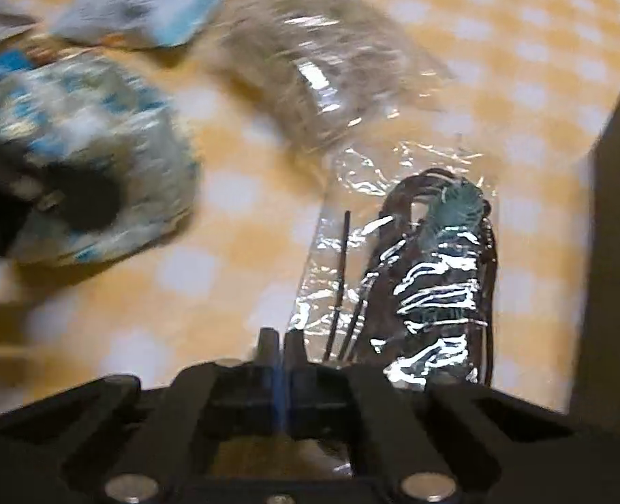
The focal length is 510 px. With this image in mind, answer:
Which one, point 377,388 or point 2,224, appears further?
point 2,224

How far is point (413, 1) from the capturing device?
0.904 feet

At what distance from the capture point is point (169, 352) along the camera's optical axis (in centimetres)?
17.0

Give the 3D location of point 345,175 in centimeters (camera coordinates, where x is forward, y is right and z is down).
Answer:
(20.8, 1.5, -3.2)

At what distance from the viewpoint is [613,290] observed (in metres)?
0.158

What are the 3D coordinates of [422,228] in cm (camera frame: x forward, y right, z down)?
(17.1, 3.9, -0.8)

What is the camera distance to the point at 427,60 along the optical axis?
0.826 feet

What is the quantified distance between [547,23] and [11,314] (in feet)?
1.093

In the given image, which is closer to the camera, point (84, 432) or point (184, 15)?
point (84, 432)

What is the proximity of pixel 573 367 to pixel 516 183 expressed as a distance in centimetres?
8.7

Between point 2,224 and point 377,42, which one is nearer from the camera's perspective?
point 2,224

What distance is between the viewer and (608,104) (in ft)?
0.797

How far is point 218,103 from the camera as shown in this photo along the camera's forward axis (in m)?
0.229

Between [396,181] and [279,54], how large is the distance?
0.078 m

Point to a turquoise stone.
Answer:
(456,211)

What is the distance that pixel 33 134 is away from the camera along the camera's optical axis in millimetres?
143

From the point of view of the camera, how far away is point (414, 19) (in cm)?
26.8

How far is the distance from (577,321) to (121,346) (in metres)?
0.174
